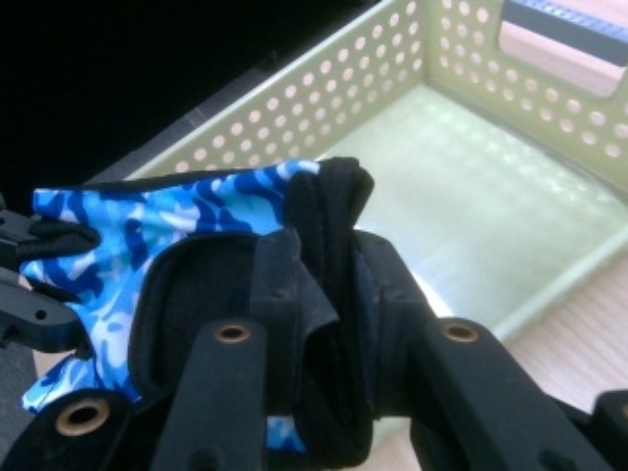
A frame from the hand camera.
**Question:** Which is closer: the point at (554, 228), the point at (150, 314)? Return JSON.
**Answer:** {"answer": "point at (150, 314)"}

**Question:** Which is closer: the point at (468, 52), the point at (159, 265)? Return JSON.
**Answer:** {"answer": "point at (159, 265)"}

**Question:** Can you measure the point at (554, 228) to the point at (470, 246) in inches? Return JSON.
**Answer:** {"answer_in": 1.9}

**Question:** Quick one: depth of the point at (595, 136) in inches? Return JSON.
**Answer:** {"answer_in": 10.4}

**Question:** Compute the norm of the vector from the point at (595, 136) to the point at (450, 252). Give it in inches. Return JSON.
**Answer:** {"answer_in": 4.2}

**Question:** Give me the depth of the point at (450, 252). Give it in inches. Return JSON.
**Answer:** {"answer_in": 10.8}

